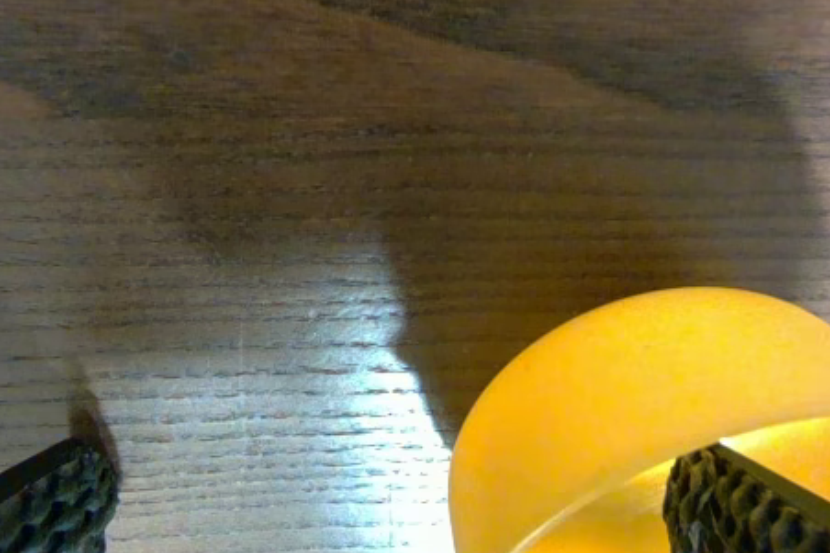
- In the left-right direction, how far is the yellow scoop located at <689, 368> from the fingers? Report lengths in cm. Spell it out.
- right by three centimetres
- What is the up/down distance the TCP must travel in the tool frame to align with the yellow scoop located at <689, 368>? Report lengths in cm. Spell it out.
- up by three centimetres
